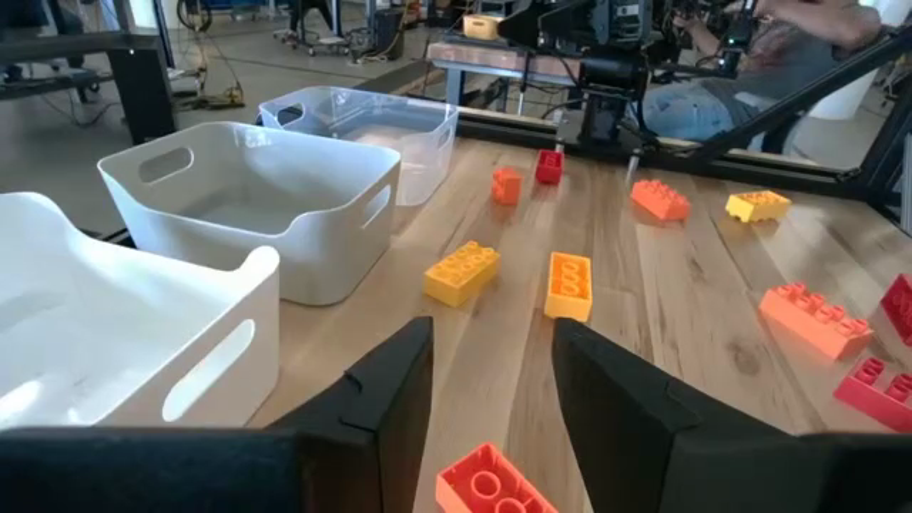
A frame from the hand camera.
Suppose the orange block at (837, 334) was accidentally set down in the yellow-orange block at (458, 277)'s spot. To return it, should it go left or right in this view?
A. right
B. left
A
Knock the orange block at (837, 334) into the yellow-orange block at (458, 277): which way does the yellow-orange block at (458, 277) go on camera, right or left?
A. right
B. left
B
